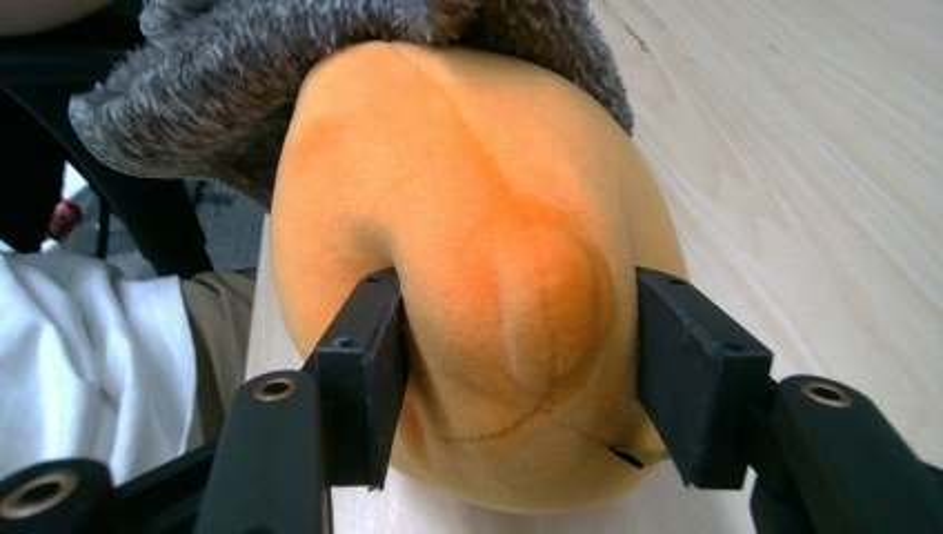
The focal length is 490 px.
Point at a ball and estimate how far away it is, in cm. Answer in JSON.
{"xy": [490, 223], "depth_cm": 8.3}
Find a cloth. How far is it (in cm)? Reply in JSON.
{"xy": [276, 67], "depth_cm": 12.4}
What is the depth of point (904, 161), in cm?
25.3
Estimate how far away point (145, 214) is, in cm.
43.7
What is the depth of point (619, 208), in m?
0.094
